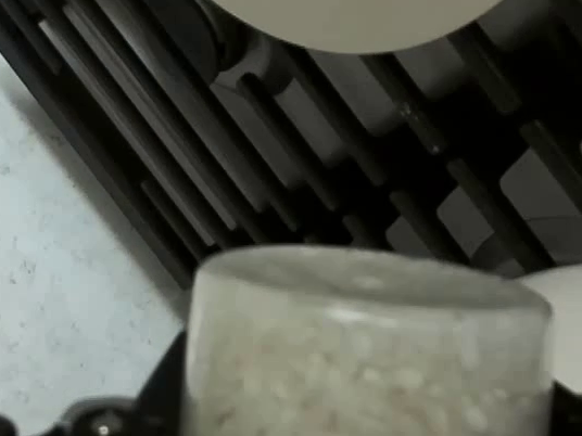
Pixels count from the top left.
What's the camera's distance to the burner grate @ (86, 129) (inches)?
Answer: ~19.0 inches
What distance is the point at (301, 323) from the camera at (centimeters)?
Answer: ~12.0 centimeters
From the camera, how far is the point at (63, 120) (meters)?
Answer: ~0.485 meters
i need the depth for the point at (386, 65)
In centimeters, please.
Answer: ~28.6 centimeters
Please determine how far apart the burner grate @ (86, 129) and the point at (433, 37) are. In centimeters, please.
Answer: ~29.0 centimeters
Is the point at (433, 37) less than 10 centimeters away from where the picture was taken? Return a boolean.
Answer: false
